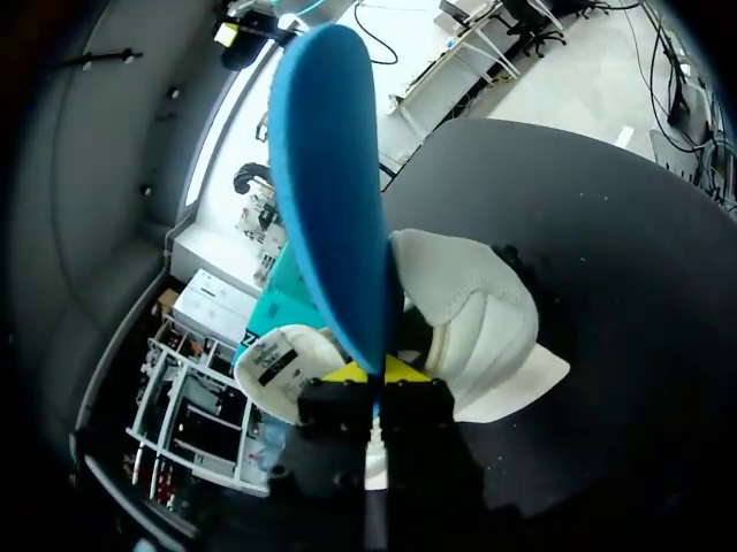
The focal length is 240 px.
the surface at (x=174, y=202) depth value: 2.75 m.
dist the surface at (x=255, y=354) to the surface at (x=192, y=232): 4.43 m.
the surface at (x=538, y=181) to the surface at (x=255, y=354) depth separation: 0.06 m.
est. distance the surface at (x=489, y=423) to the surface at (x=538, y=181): 0.23 m.
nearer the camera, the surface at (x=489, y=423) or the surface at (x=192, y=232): The surface at (x=489, y=423).
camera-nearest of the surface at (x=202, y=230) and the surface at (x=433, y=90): The surface at (x=433, y=90).
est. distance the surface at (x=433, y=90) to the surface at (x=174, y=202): 4.04 m.
